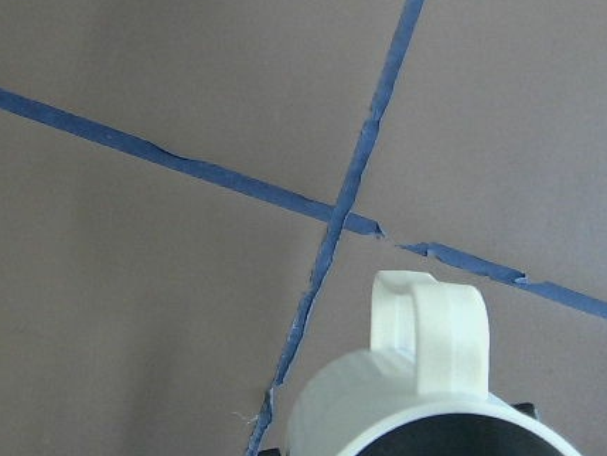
(1) Which is the closer of the two, pixel (368, 394) or pixel (384, 207)?
Solution: Closer: pixel (368, 394)
(2) For this image, determine the depth of pixel (367, 155). In m, please.
Solution: Depth: 0.378m.
(3) Camera-to-pixel (166, 383) range, in m?
Solution: Its depth is about 0.369m.
(4) Report the point-to-point distance between pixel (367, 155) and pixel (384, 302). In m, please.
Solution: Close to 0.160m.
(5) I'm trying to tell which is farther from the camera, pixel (384, 302) or pixel (454, 116).
Solution: Pixel (454, 116) lies farther out.
